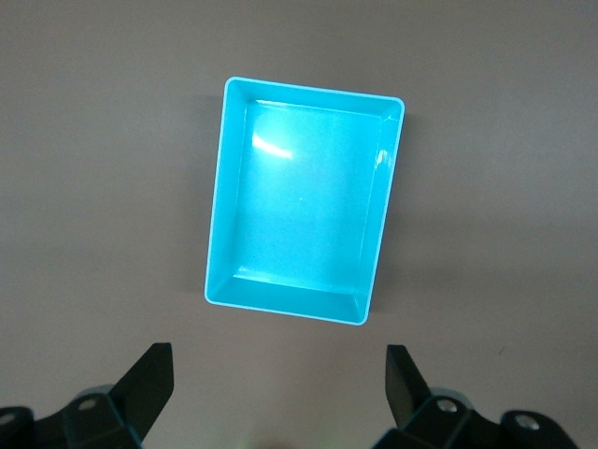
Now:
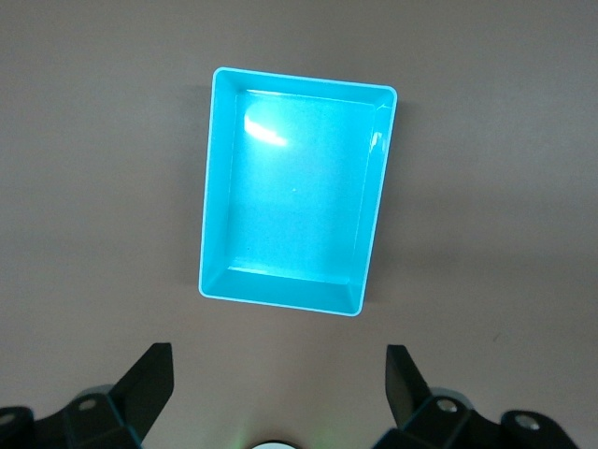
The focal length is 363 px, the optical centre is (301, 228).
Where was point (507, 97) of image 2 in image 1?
[512, 112]
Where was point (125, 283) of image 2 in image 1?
[131, 289]
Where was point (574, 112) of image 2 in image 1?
[578, 127]
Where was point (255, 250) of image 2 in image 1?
[261, 258]
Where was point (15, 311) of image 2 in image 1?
[20, 316]
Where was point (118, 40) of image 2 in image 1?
[131, 50]
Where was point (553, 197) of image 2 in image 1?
[558, 211]
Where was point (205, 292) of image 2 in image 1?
[210, 298]
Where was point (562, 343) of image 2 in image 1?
[568, 357]
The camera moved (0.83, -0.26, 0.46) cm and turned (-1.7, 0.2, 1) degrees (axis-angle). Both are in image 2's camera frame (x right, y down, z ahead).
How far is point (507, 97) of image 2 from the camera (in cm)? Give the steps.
In image 1: (512, 112)
Lens distortion: small
With the camera's turn undone = (512, 112) rotated by (1.7, -0.2, -1) degrees = (510, 97)
Disparity in x = 510 - 507 = 3 px, too small to triangulate
Depth ≈ 55.4 cm
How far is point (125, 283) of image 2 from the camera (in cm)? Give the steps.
In image 1: (131, 289)
Lens distortion: small
With the camera's turn undone = (131, 289) rotated by (1.7, -0.2, -1) degrees = (131, 281)
Disparity in x = 131 - 125 = 6 px, too small to triangulate
Depth ≈ 64.2 cm
